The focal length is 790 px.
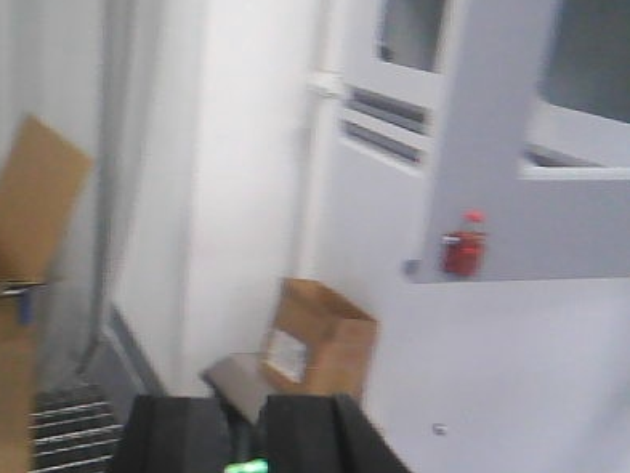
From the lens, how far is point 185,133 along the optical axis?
5.518 ft

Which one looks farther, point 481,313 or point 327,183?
point 327,183

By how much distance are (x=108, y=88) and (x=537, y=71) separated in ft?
3.710

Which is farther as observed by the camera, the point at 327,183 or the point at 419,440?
the point at 327,183

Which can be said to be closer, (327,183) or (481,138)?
(481,138)

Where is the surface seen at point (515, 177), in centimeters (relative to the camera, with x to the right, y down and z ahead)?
(16.7, -5.0, 68.6)

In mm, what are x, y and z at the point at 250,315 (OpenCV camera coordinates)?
(-151, 186, 1857)

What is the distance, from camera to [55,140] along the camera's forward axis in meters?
1.287

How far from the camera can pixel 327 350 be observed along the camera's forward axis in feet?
4.684

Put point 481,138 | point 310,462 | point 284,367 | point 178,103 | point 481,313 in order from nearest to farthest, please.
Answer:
point 310,462, point 481,138, point 481,313, point 284,367, point 178,103

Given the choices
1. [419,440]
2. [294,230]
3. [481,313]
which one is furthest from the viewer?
[294,230]

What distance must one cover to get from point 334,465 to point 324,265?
5.124 feet

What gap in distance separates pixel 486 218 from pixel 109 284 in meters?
1.244

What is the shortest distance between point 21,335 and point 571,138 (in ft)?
2.648

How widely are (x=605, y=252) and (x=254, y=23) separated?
105.4cm

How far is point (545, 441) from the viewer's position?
1.109 meters

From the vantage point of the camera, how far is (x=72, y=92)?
157.1 centimetres

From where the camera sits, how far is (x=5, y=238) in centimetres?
131.8

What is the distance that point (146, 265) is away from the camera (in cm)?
186.3

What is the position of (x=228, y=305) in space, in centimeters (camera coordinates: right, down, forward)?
(-20.2, 16.1, 183.1)

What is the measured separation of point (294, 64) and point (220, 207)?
346mm

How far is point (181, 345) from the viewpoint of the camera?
6.007 feet

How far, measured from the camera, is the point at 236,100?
166.2cm
